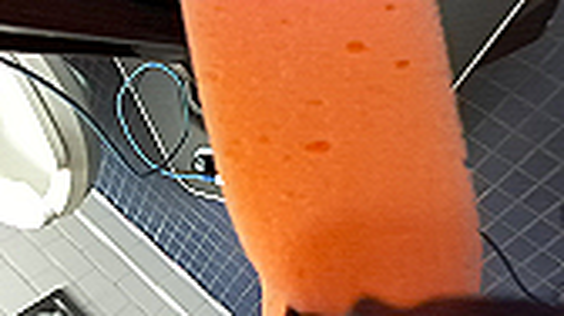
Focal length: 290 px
**Question:** Given the spot at (x=169, y=95) and the spot at (x=105, y=196), return the one farther from the camera.
**Answer:** spot at (x=105, y=196)

**Question:** Is the spot at (x=109, y=253) at less than 60 cm from the camera?
**Answer:** No

**Question:** Find the distance between the spot at (x=92, y=216) and the camera. Report lengths in cm. No need to be exact. Just the number.
**Answer:** 109

**Question:** I'd like the distance from the camera to the spot at (x=250, y=290). Report lengths in cm. No need to be exact. Just the number.
**Answer:** 97

